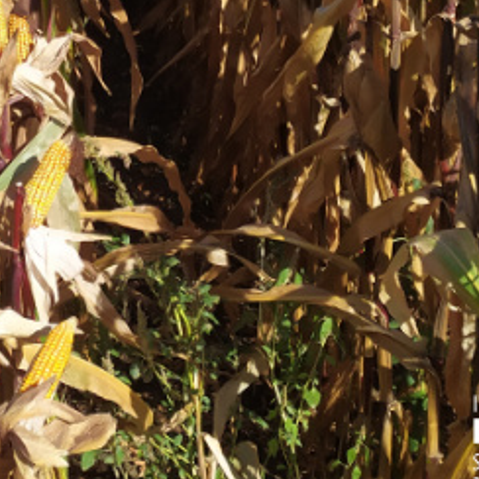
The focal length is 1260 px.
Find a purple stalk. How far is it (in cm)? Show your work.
Pixel: (18, 252)
Edge pixels: (18, 185), (18, 313)
Size in the image = 313 - 185 = 128 px
True size: about 19.8 cm
Depth = focal length * true size / size in the image = 1260 * 19.8 / 128 = 194.9 cm
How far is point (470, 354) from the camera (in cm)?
201.1
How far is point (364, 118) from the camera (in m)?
2.265
